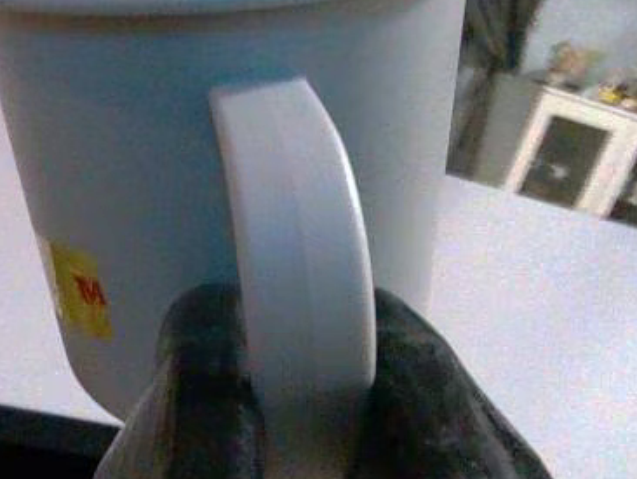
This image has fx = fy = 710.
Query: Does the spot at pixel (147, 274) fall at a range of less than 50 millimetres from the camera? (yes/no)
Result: No
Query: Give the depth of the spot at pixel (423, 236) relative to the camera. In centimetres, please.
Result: ~12.5 centimetres
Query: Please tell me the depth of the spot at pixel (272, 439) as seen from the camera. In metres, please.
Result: ~0.070 metres
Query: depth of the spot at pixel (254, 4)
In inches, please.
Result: ~3.1 inches
